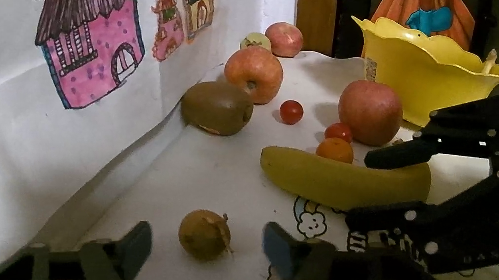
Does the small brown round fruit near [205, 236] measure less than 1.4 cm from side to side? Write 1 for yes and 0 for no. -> 0
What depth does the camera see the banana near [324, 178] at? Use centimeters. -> 19.1 cm
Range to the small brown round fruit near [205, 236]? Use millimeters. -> 155 mm
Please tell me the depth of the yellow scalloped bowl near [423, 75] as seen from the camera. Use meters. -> 0.232 m
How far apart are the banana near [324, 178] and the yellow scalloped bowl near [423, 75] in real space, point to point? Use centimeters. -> 17.5 cm
